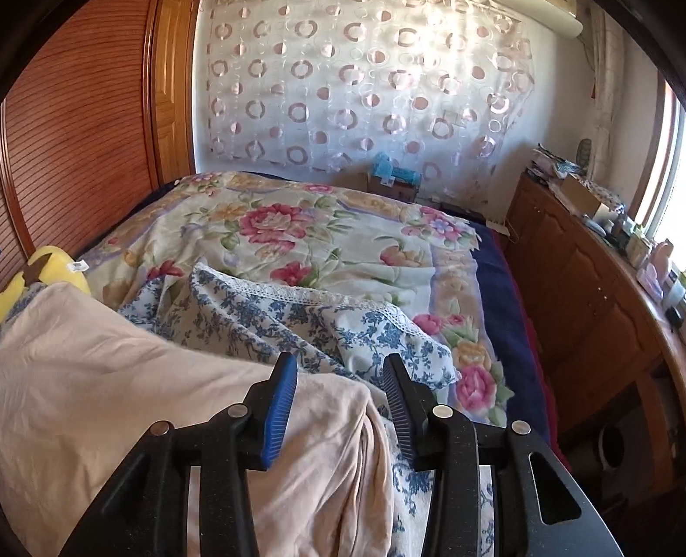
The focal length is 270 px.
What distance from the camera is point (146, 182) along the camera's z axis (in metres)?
0.89

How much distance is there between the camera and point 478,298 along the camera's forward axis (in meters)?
0.74

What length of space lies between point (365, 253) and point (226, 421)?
0.77 metres

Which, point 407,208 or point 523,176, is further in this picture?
point 523,176

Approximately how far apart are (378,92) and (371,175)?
0.56m

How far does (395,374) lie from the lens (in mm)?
102

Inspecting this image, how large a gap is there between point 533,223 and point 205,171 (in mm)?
2356

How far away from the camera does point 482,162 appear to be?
1.51 m

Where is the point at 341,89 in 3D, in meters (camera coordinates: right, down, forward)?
(-0.005, -1.180, 1.393)

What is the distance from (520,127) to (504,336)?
60.16 inches

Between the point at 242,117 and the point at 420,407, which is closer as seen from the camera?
the point at 420,407

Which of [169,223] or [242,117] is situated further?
[242,117]

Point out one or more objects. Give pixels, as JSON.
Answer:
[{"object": "cluttered wooden cabinet", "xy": [594, 274]}, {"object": "blue floral cloth", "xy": [298, 322]}]

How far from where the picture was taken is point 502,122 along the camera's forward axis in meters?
1.30

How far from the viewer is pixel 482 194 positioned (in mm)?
1651

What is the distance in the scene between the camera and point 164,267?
0.64m

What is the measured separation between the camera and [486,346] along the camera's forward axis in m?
0.60

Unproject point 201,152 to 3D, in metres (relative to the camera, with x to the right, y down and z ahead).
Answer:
(-1.086, -0.996, 1.735)
